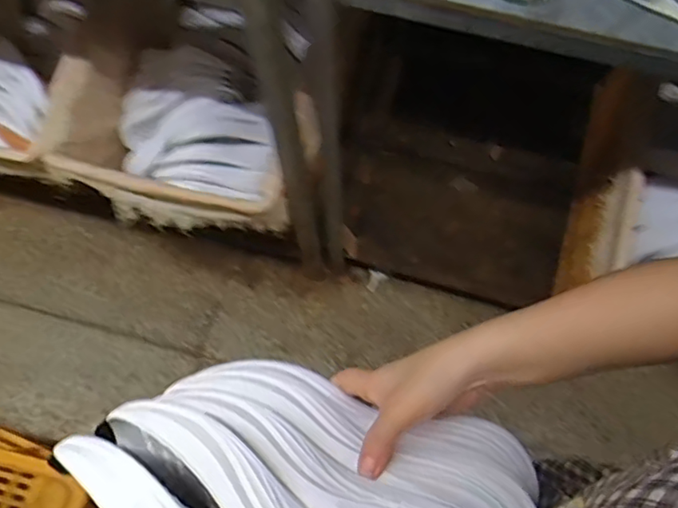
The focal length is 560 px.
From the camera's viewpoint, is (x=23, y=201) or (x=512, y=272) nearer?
(x=512, y=272)

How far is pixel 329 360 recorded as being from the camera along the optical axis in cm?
140.9

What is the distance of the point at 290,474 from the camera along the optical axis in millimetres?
372

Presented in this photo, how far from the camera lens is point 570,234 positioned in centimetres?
131.6

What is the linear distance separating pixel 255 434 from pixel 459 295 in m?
1.133

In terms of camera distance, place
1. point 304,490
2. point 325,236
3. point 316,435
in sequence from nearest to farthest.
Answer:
point 304,490, point 316,435, point 325,236

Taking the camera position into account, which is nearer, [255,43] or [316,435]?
[316,435]

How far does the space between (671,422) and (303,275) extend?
96.4cm

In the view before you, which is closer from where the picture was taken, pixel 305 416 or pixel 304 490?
pixel 304 490

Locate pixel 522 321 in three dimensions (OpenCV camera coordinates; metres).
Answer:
(0.139, 0.051, 0.416)

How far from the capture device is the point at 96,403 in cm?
140.6

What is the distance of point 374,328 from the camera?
4.835 feet

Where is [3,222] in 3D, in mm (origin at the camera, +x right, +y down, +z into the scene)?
(-920, -87, 1587)

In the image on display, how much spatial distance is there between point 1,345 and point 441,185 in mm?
1234

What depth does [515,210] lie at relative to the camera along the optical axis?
1417 mm

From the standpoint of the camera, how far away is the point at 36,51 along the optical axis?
1.462m

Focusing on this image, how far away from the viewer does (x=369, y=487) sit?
371 mm

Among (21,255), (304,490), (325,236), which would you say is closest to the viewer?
(304,490)

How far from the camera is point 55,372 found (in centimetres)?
142.5

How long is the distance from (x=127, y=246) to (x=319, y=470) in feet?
4.393

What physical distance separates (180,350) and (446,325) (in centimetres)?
69.2

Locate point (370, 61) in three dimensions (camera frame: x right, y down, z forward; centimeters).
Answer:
(8.9, -53.5, 152.4)

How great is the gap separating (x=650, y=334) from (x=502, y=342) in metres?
0.106
